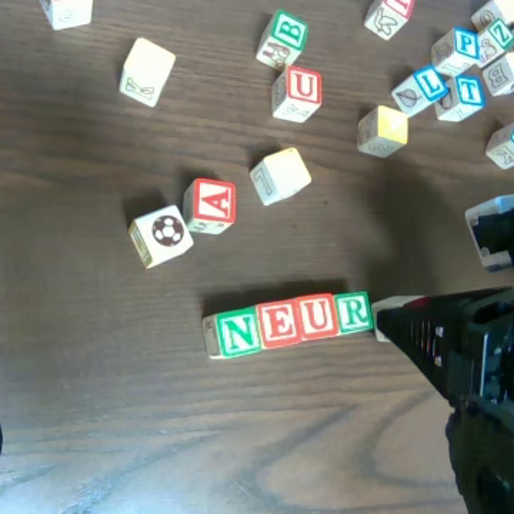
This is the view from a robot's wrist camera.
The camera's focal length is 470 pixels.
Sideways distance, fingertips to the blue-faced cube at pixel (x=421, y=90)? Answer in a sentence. Seen from the wrist camera, the blue-faced cube at pixel (x=421, y=90) is offset from the fingertips by 7.1 in to the right.
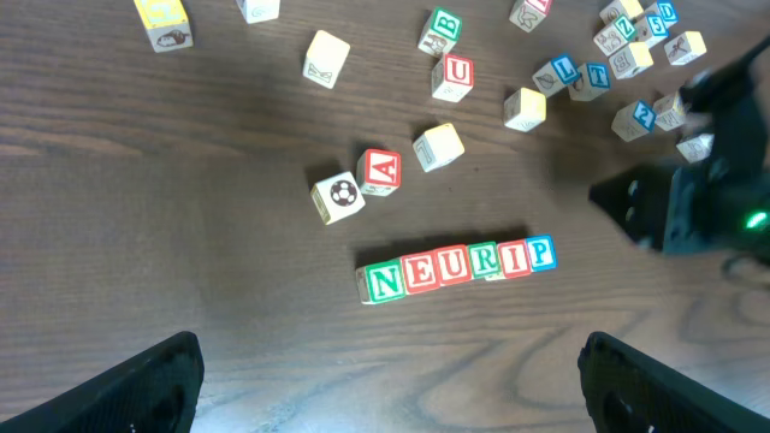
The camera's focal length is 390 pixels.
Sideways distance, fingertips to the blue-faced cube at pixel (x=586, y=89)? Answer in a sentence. Seen from the wrist camera, the blue-faced cube at pixel (x=586, y=89) is offset from the fingertips by 8.6 in to the right.
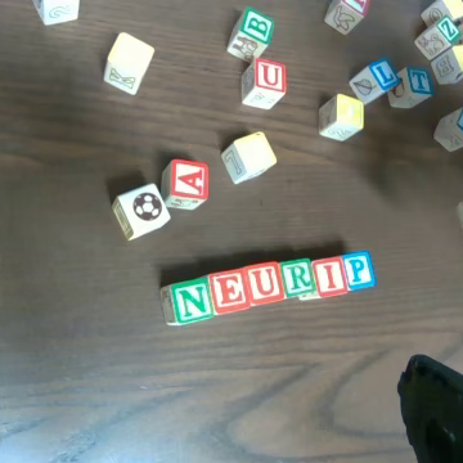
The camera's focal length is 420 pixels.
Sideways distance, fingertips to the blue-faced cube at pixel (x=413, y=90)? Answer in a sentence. Seen from the wrist camera, the blue-faced cube at pixel (x=413, y=90) is offset from the fingertips by 8.8 in to the right.
